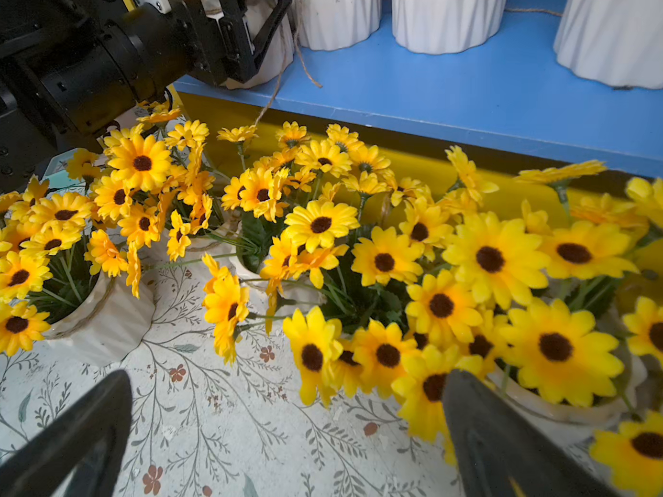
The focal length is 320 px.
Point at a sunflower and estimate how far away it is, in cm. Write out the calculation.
Position in the image: (493, 253)
Edges: (471, 284), (525, 233)
Size in pixels = √((525 − 471)² + (284 − 233)²) = 74 px
Actual size ≈ 3.3 cm
Distance = focal length × actual size / size in pixels = 320 × 3.3 / 74 = 14.3 cm
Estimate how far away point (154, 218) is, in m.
0.254
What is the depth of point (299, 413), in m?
0.262
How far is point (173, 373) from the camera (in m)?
0.307
